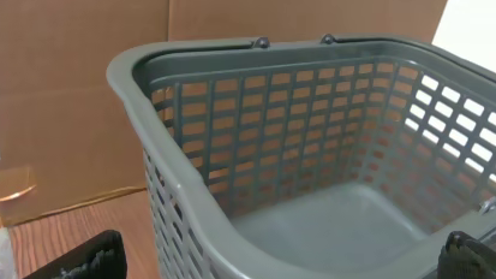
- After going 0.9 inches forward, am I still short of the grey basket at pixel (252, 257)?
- Yes.
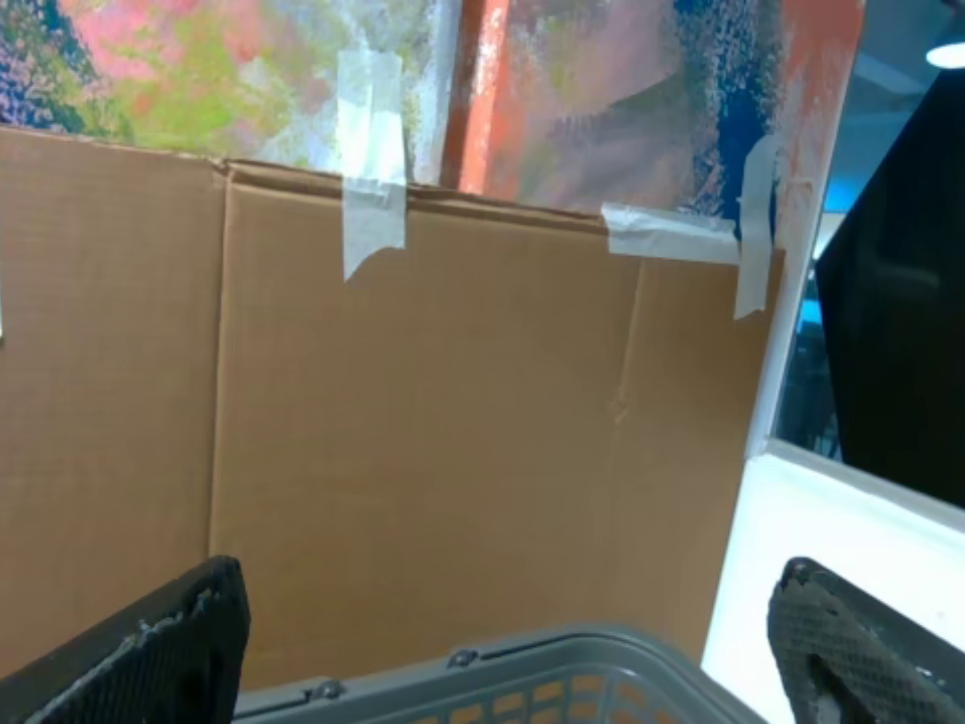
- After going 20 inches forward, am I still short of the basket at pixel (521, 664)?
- No.
